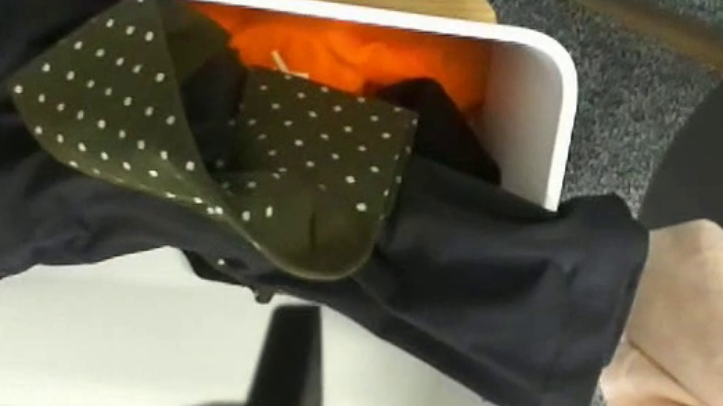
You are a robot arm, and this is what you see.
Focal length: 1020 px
* **the orange cloth at column 366, row 49 depth (inches):** 20.7
* **pixel column 622, row 69 distance to camera (inches):** 48.9
* **distance camera to the olive dotted cloth at column 112, row 93 (inches):** 17.7
* **lens-to-pixel column 72, row 277 distance (inches):** 23.8
* **est. distance the olive dotted cloth at column 112, row 93 to the orange cloth at column 366, row 49 (inches):** 5.4
* **pixel column 104, row 148 range from camera (inches):** 17.9
* **proximity winner pixel column 173, row 341 vs pixel column 470, row 67:** pixel column 470, row 67
* **point-to-point distance pixel column 470, row 67–pixel column 173, row 341 (inches):** 9.7
